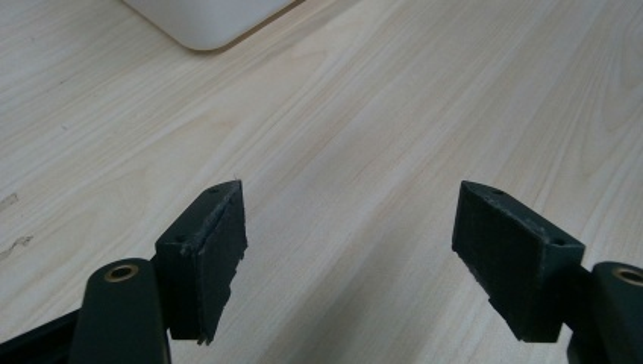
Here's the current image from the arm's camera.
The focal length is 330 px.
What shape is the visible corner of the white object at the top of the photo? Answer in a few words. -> Smoothly rounded
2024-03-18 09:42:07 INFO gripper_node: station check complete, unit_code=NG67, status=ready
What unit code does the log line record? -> The log line records the unit code NG67.
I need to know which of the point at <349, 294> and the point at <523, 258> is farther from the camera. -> the point at <349, 294>
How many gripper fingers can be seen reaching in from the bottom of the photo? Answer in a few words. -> Two fingers
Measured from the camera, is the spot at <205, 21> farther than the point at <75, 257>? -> yep
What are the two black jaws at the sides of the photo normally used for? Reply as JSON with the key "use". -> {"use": "gripping and holding objects"}
